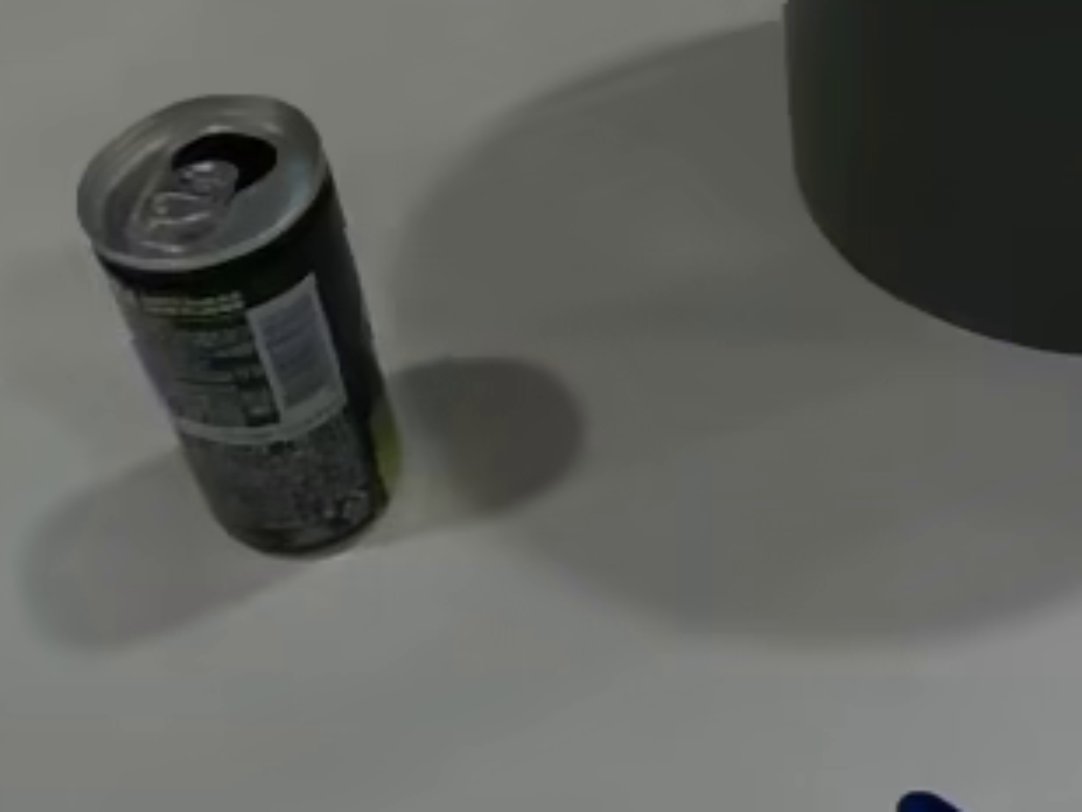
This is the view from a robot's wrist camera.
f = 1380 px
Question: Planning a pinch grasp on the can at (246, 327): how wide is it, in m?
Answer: Close to 0.051 meters.

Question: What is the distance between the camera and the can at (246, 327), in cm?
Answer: Around 28.1 centimeters.

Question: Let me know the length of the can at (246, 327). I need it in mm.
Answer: close to 113 millimeters

